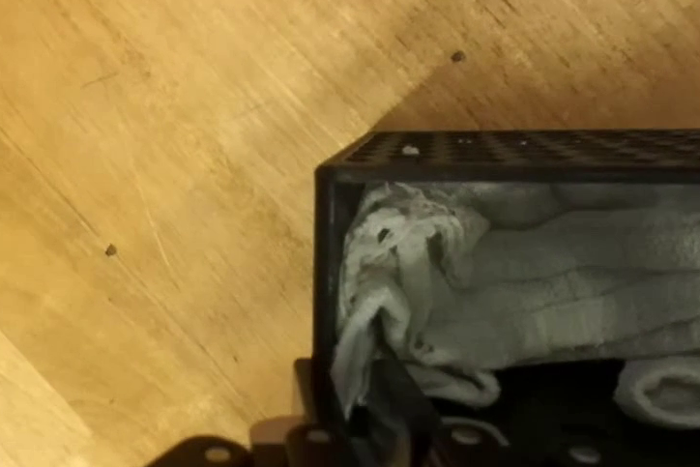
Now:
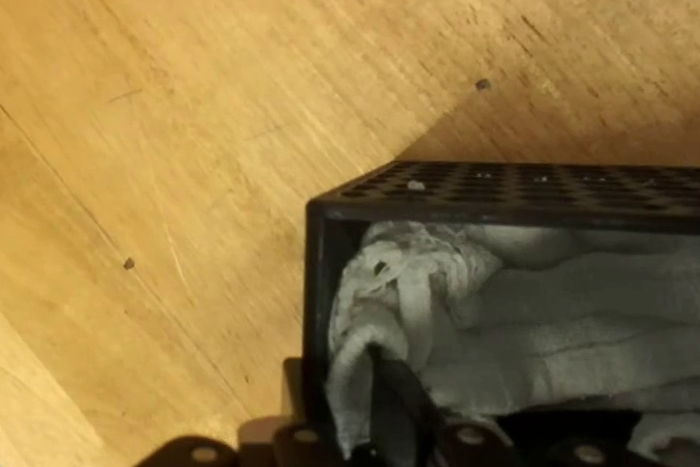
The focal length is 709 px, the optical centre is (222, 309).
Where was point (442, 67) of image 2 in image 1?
[418, 41]
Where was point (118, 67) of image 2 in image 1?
[91, 51]
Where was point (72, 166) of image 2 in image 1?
[48, 154]
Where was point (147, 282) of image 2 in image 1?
[130, 268]
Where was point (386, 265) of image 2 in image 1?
[389, 231]
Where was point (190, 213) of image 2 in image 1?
[172, 196]
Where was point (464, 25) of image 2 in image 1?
out of view
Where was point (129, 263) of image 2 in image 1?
[110, 249]
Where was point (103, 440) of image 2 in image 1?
[91, 429]
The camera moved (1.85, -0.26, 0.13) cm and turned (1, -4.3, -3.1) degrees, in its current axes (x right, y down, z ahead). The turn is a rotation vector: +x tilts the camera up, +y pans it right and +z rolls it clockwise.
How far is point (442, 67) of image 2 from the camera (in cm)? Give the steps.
Match in image 1: (418, 41)
Lens distortion: small
Without the rotation = (418, 41) rotated by (-1, 4.3, 3.1) degrees = (489, 61)
Parallax in x = 489 − 442 = 47 px
Pixels from centre = 489 − 222 = 267 px
Depth = (focal length × move right − pixels from centre × move ahead) ÷ parallax = (709 × 1.85 − 267 × 0.13) ÷ 47 = (1311.65 − 34.71) ÷ 47 = 1276.94 ÷ 47 = 27.2 cm
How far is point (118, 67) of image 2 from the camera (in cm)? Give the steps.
Match in image 1: (91, 51)
Lens distortion: small
Without the rotation = (91, 51) rotated by (-1, 4.3, 3.1) degrees = (160, 62)
Parallax in x = 160 − 118 = 42 px
Pixels from centre = 160 − 222 = -62 px
Depth = (focal length × move right − pixels from centre × move ahead) ÷ parallax = (709 × 1.85 − (-62) × 0.13) ÷ 42 = (1311.65 − (-8.06)) ÷ 42 = 1319.71 ÷ 42 = 31.4 cm
